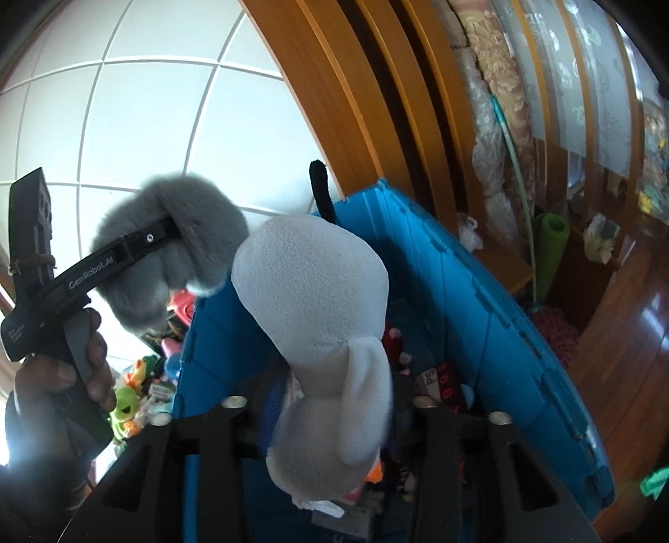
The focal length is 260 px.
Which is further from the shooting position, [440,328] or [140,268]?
[440,328]

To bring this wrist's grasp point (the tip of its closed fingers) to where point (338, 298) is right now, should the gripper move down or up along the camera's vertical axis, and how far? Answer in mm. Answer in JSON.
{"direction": "up", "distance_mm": 32}

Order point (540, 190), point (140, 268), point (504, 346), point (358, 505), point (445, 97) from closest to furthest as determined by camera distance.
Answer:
point (140, 268)
point (504, 346)
point (358, 505)
point (445, 97)
point (540, 190)

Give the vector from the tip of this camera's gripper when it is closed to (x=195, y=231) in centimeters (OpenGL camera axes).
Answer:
(-9.9, 7.6, -3.8)

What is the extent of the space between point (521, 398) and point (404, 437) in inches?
7.71

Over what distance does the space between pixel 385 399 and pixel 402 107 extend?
756mm

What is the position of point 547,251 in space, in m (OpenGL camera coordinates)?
(0.938, 0.147, -0.809)

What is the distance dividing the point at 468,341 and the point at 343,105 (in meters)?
0.618

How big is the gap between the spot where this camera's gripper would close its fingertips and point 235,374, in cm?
34.1

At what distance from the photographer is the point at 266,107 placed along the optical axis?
595 mm

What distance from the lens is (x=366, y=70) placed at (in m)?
0.467

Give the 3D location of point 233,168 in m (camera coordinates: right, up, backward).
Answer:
(-0.286, 0.348, -0.677)

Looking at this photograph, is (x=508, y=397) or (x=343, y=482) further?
(x=508, y=397)

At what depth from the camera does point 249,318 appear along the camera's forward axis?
1.781ft

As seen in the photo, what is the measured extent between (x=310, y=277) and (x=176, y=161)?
2.535 ft

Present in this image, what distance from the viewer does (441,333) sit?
15.36 inches

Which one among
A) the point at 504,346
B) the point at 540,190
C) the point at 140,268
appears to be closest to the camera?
the point at 140,268

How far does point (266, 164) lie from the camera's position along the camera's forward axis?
2.294ft

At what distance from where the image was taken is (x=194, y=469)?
0.731 feet

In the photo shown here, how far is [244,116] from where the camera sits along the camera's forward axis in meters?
0.592

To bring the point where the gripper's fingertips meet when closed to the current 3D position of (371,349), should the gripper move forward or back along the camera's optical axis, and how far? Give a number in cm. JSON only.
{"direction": "back", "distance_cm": 4.2}

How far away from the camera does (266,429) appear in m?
0.071

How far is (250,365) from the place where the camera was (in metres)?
0.457

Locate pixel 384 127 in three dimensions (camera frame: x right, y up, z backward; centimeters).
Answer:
(14.4, 41.5, -57.2)

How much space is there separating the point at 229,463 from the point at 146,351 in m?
1.261

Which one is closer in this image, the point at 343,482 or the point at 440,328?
the point at 343,482

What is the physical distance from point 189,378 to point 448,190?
2.777ft
